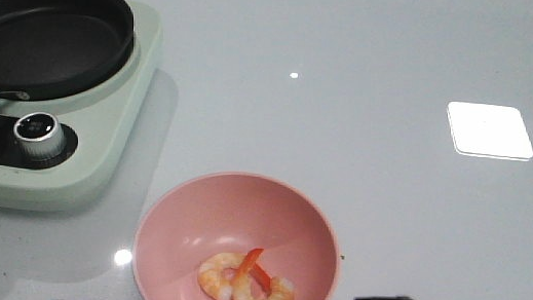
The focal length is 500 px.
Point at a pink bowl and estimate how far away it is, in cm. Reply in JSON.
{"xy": [215, 214], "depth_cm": 37.4}
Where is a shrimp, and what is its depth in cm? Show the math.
Pixel: (217, 286)
Edges: (200, 268), (230, 278)
Apparent size = √((230 − 200)² + (278 − 268)²) = 32 px
Real size ≈ 2.3 cm
Distance from the camera = focal length × real size ÷ apparent size = 500 × 2.3 ÷ 32 = 35.9 cm
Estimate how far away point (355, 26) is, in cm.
59.3
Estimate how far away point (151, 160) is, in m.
0.45
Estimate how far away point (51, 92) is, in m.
0.41
